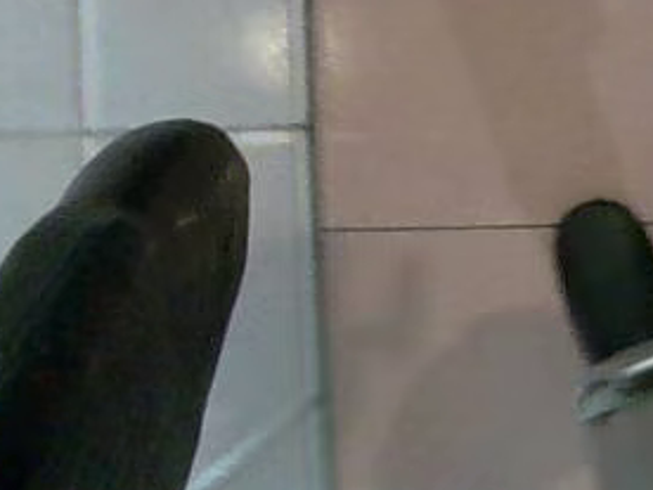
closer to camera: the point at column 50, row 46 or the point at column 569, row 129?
point at column 50, row 46
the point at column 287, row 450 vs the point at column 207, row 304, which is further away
point at column 287, row 450
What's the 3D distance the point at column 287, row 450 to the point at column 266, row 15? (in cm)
27.9
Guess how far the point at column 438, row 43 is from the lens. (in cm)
64.5
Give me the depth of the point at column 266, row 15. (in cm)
59.1
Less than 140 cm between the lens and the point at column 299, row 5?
yes
